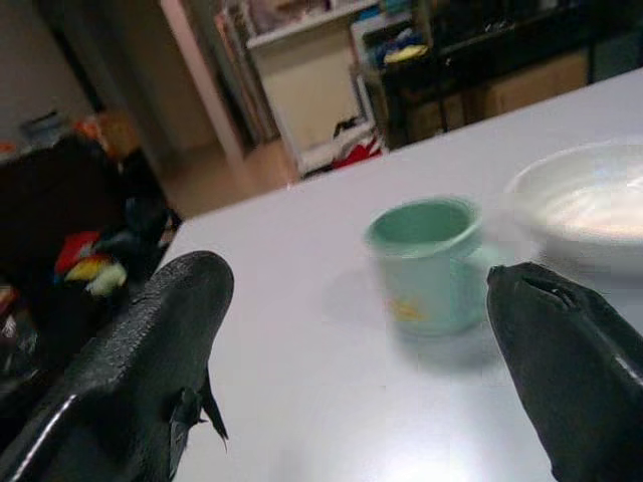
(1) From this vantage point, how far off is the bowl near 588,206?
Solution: Its depth is about 362 mm.
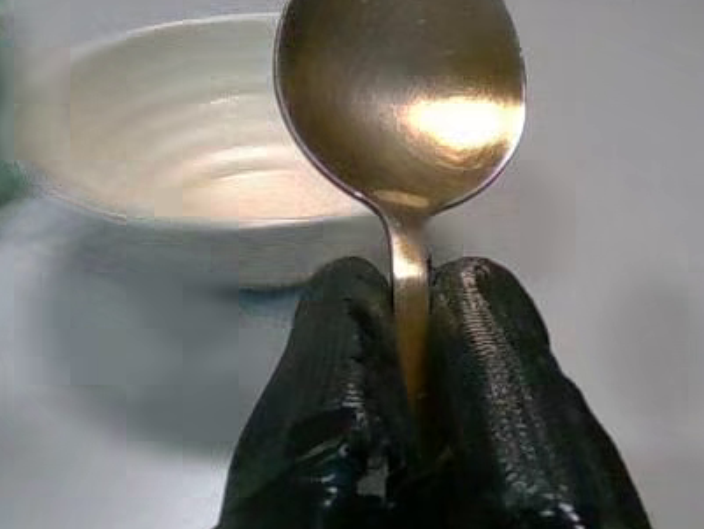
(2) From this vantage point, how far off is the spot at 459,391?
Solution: Its depth is about 72 mm.
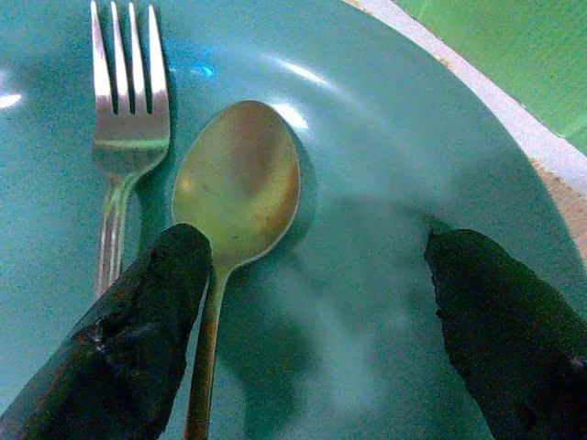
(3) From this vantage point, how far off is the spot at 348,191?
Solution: Its depth is about 117 mm.
